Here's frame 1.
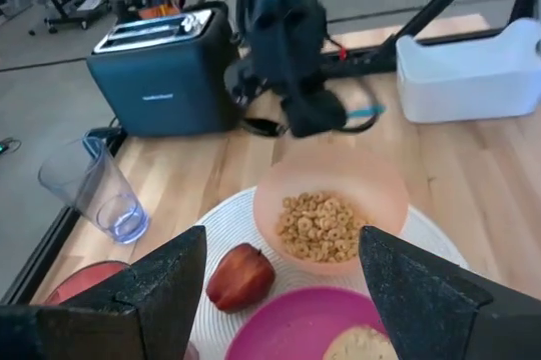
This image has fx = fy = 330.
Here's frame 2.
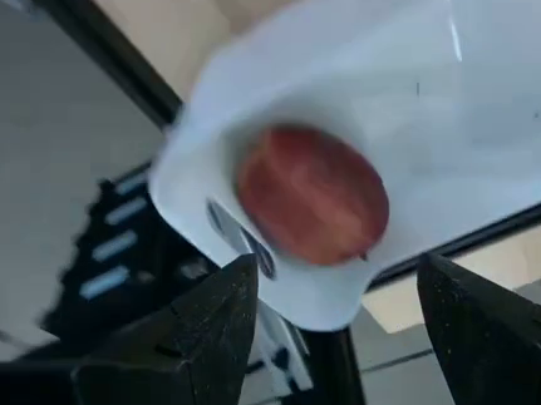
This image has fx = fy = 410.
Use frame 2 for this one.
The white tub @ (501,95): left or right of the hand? right
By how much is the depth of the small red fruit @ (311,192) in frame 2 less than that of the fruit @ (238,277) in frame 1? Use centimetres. 12.9 cm
